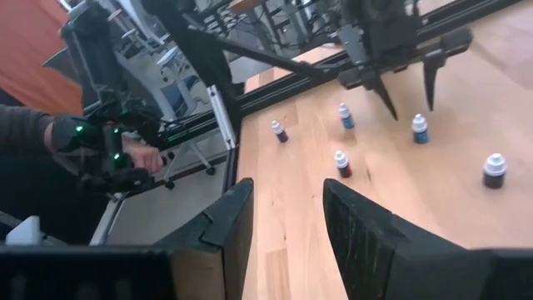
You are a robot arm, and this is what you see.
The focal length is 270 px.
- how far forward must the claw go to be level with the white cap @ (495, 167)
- about 17.0 centimeters
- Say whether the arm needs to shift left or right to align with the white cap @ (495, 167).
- right
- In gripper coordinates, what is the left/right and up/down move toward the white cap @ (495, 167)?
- right by 23.8 centimeters / down by 6.5 centimeters
